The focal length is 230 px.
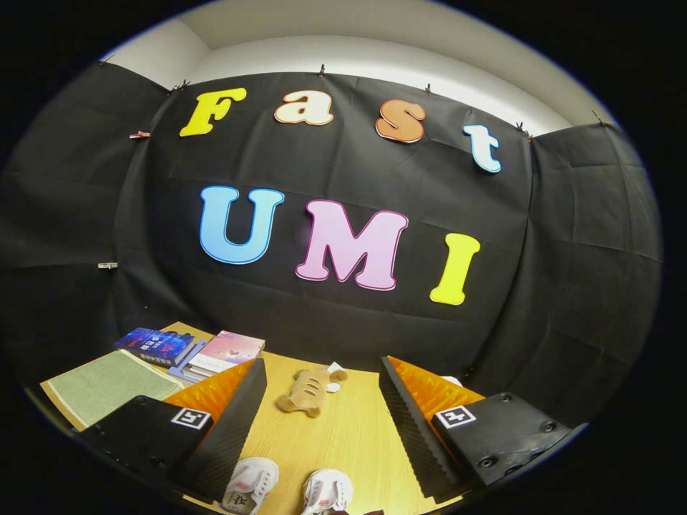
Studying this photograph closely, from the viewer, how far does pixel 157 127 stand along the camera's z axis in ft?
2.386

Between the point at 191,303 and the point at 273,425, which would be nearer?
the point at 273,425

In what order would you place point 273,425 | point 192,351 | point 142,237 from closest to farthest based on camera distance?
point 273,425
point 192,351
point 142,237

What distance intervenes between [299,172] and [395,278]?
0.555m

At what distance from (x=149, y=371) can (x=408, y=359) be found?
87.1cm

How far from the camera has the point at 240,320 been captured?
2.656ft

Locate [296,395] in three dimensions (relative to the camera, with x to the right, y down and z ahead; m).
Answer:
(-0.108, 0.385, 0.468)

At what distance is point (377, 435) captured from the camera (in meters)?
0.392

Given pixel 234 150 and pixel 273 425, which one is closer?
pixel 273 425

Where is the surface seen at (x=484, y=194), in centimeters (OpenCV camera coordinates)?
(59.3, -30.3, 82.2)

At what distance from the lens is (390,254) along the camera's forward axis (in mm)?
812

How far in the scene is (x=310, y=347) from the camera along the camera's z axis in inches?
32.12

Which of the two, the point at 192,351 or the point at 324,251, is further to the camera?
the point at 324,251

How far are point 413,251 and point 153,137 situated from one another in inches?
54.54

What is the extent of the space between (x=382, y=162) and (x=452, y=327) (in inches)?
30.59

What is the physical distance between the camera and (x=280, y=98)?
0.770 m

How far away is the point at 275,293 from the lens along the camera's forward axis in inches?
31.70

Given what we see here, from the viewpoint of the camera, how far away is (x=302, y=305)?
0.809 metres

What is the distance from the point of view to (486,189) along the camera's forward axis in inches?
32.34

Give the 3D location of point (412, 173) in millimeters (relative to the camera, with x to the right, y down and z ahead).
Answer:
(263, -363, 808)

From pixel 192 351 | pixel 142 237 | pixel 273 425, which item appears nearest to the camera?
pixel 273 425

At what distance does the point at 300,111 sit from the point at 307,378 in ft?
3.628

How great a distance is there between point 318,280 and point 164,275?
2.262 ft
